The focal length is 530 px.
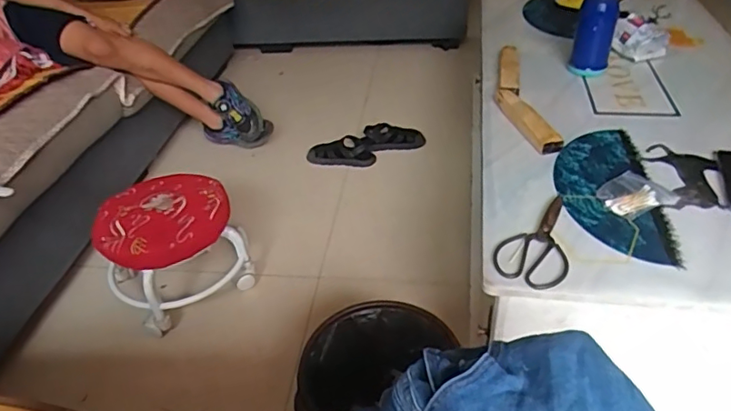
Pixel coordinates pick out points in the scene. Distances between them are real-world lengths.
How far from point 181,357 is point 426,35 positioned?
1.723 m

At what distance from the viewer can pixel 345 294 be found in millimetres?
1234

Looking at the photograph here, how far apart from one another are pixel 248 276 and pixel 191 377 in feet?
0.828

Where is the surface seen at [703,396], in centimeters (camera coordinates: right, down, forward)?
(51.3, 29.1, 80.2)

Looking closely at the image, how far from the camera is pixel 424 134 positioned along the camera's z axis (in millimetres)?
1783

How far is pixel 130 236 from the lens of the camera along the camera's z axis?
1.089 meters

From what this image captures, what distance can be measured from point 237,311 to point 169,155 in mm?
735

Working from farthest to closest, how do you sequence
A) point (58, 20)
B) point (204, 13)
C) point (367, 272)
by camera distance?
1. point (204, 13)
2. point (58, 20)
3. point (367, 272)

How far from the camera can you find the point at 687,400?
812mm

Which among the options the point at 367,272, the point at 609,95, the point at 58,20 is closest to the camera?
the point at 609,95

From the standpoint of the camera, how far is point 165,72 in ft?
4.879

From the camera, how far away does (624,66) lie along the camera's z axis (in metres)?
1.211

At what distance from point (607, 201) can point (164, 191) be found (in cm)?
91.8

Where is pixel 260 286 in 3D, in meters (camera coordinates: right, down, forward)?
(-0.253, 0.196, 1.274)

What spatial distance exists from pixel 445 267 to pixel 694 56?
0.757 metres

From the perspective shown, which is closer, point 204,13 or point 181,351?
point 181,351

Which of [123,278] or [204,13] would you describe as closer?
[123,278]

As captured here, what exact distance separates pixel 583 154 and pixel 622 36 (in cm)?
48.6

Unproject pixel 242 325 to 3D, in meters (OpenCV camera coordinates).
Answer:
(-0.281, 0.275, 1.205)

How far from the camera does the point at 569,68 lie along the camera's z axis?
1.213 metres

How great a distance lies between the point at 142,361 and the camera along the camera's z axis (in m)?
1.177

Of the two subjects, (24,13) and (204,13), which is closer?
(24,13)

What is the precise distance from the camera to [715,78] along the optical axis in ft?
3.730
